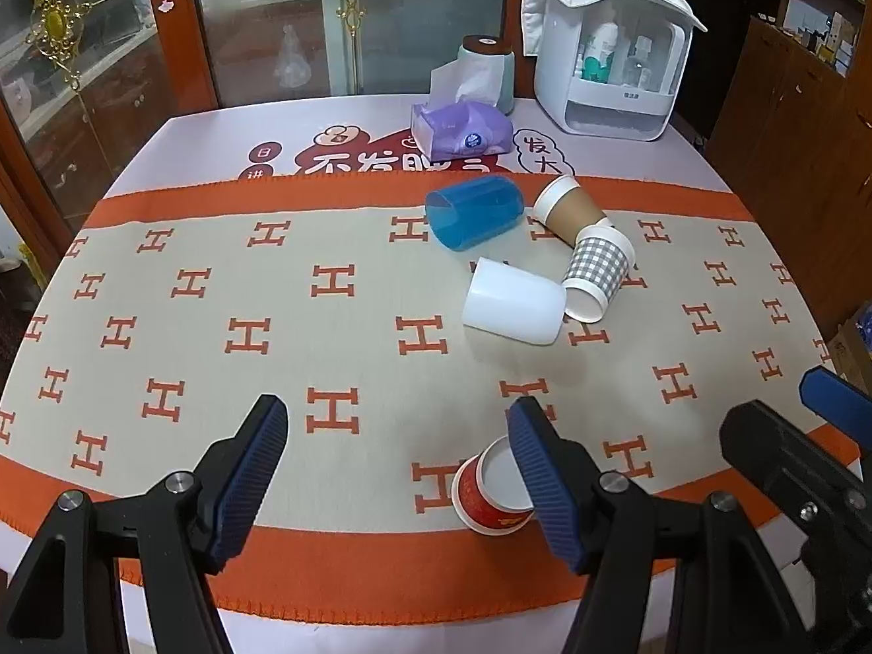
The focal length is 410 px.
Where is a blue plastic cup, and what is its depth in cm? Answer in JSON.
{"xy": [467, 214], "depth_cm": 43.8}
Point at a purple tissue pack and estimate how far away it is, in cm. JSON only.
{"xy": [459, 130], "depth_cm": 56.7}
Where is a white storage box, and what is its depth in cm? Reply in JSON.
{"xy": [566, 5], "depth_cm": 47.5}
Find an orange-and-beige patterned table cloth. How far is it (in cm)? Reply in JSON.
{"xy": [206, 289], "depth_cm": 43.9}
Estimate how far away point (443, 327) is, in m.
0.41
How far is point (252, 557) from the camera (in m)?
0.26
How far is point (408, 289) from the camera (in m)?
0.44
